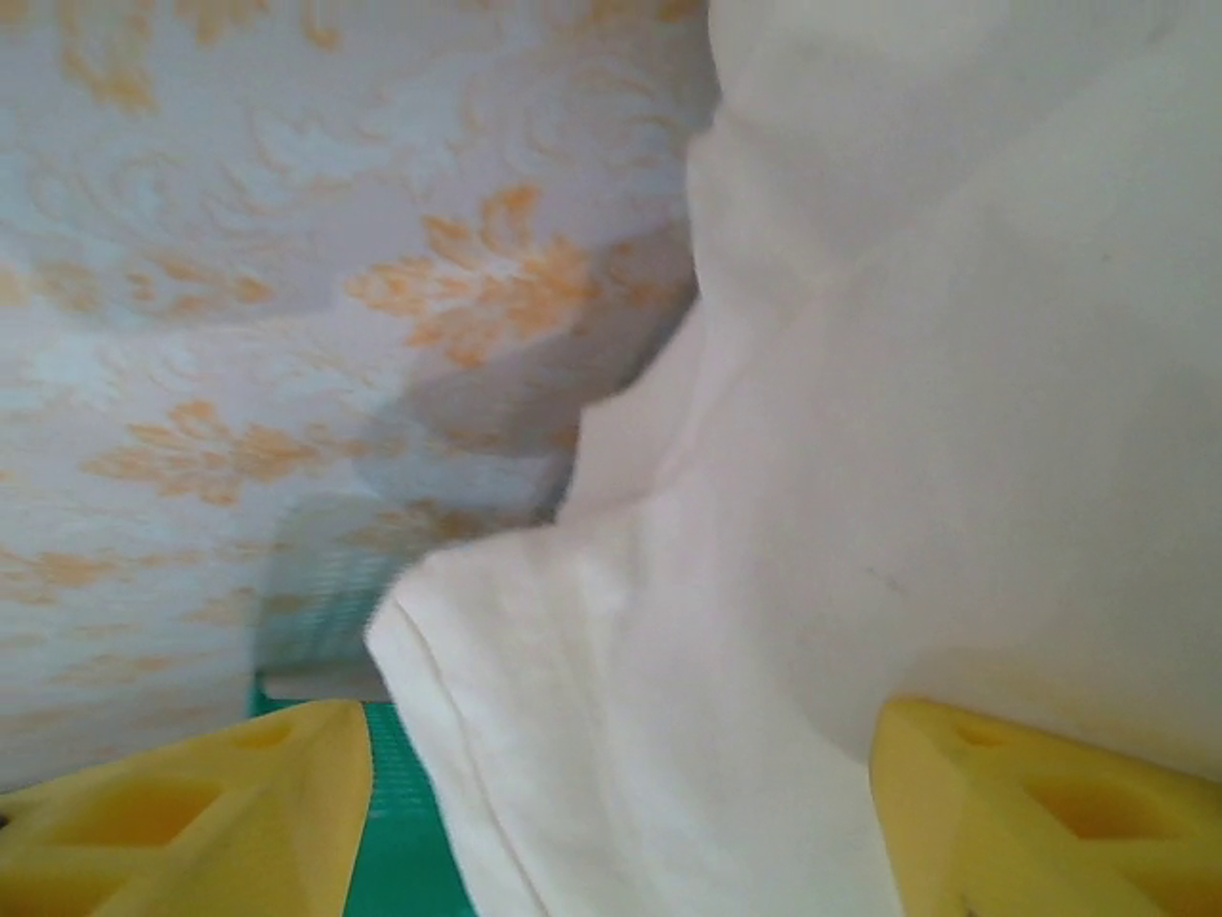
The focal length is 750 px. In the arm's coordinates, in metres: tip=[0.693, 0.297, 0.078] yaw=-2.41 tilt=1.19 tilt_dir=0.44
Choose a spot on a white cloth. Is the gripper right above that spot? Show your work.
White cloth: pixel (913, 463)
Where the gripper would land: (850, 680)
Offset right in the picture ≈ 0.007 m
Offset up in the picture ≈ 0.033 m
Picture right, in the arm's axes = (cos(yaw), sin(yaw)) = (cos(-2.41), sin(-2.41)) = (-0.744, -0.668)
Picture up, in the arm's axes = (-sin(yaw), cos(yaw)) = (0.668, -0.744)
Move = offset right × picture right + offset up × picture up = 0.007 × (-0.744, -0.668) + 0.033 × (0.668, -0.744) = (0.017, -0.029) m
Goal = tip + move = (0.693, 0.297) + (0.017, -0.029) = (0.710, 0.268) m
Length of the move = √(0.017² + (-0.029)²) = 0.034 m
Lined up (within 0.02 m)? 0.034 ≥ 0.02, so no
